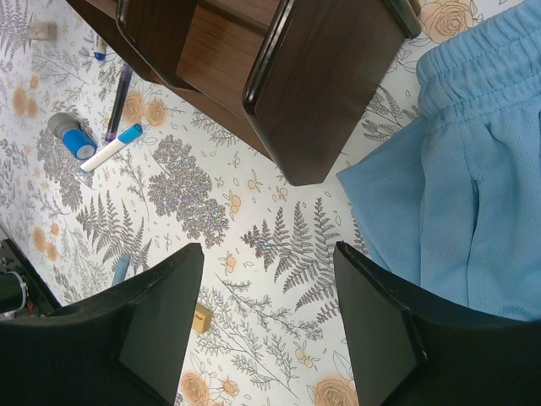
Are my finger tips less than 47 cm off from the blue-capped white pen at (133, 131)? yes
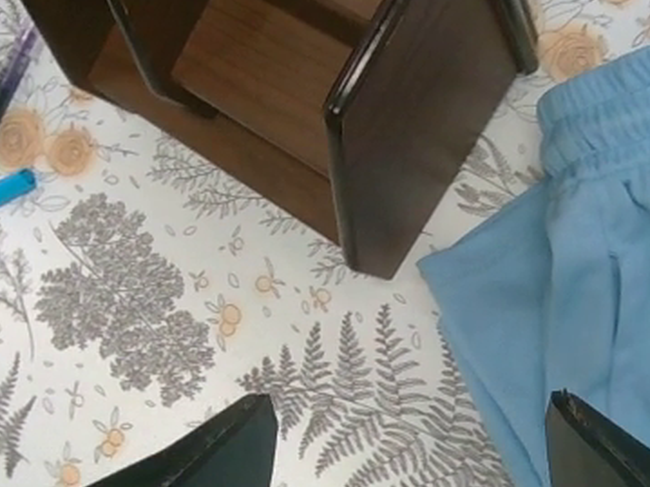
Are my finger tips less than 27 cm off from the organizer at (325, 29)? yes
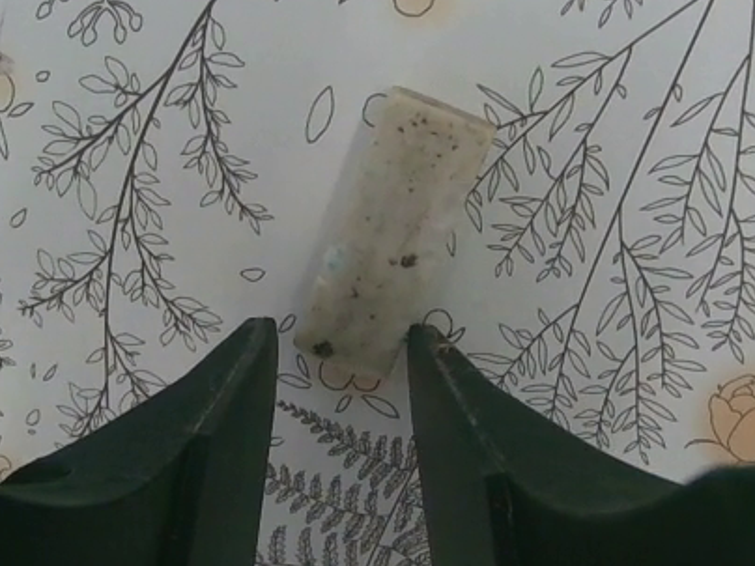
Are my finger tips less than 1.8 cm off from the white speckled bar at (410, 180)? no
